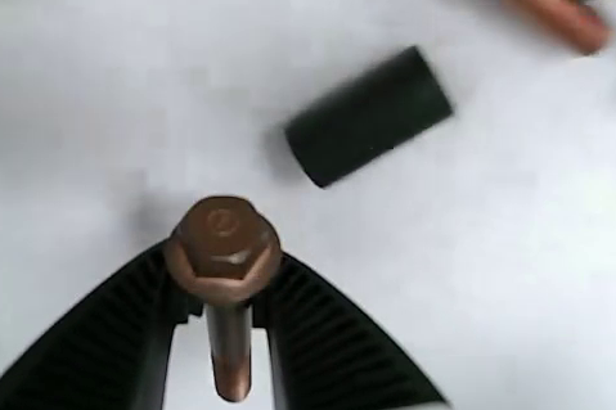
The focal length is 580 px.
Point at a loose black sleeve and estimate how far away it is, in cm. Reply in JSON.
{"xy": [368, 116], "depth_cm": 12.6}
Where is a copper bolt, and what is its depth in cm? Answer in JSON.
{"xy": [225, 258], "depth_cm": 10.0}
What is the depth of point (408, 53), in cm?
12.0
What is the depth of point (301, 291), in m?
0.113
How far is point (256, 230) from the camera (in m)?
0.103
